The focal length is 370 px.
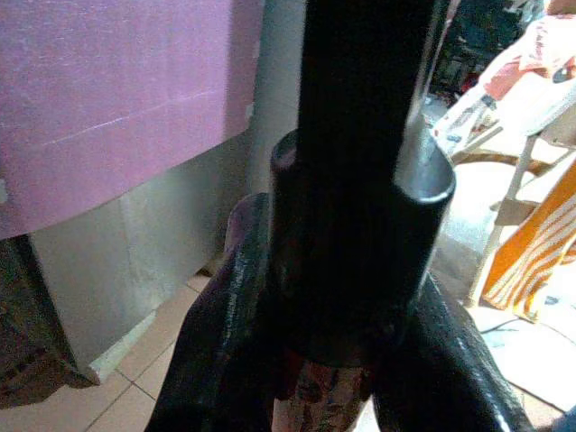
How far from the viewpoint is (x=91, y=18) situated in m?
0.42

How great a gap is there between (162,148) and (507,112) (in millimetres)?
972

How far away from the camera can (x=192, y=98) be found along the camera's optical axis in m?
0.64

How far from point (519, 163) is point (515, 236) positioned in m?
0.21

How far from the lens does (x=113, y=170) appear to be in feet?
1.80

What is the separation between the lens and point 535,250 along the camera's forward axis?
1.04 meters

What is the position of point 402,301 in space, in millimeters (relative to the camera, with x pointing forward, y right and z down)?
(58, 18, 13)

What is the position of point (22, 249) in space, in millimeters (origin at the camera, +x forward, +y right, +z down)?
(525, -379, 48)

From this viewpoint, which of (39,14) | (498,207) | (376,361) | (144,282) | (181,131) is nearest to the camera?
(376,361)

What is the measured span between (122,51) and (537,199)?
41.60 inches

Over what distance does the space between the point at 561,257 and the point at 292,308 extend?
1.24m

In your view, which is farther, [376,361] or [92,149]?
[92,149]

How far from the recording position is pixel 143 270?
76.7cm

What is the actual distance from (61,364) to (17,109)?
63.7 cm

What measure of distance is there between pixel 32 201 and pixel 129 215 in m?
0.20

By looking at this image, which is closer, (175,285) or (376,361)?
(376,361)

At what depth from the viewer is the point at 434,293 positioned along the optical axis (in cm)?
6.5

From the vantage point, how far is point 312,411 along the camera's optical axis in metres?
0.08

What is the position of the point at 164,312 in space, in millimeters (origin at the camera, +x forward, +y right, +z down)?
(930, -310, 244)

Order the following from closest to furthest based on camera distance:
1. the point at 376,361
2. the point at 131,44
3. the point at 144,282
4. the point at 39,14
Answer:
the point at 376,361
the point at 39,14
the point at 131,44
the point at 144,282

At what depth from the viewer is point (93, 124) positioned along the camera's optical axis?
485mm

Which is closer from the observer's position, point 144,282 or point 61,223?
point 61,223

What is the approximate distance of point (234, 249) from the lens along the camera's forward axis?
7.3cm
